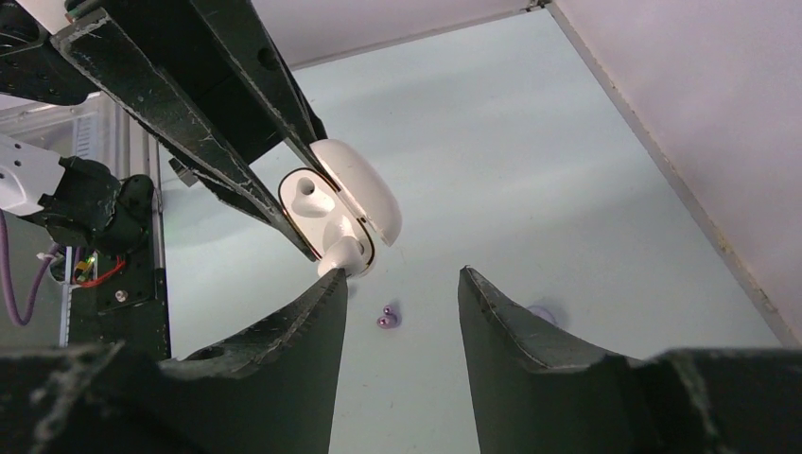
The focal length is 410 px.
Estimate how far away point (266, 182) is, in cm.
59.5
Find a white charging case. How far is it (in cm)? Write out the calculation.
Position in the image: (332, 215)
Opposite edges: (298, 230), (385, 183)
Apparent span = sqrt((385 - 298)**2 + (230 - 183)**2) = 99 px
Real span ~ 4.2 cm
Distance from the camera = focal length * real span / apparent span = 410 * 4.2 / 99 = 17.4 cm
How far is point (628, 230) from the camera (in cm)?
54.6
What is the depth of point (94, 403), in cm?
3.2
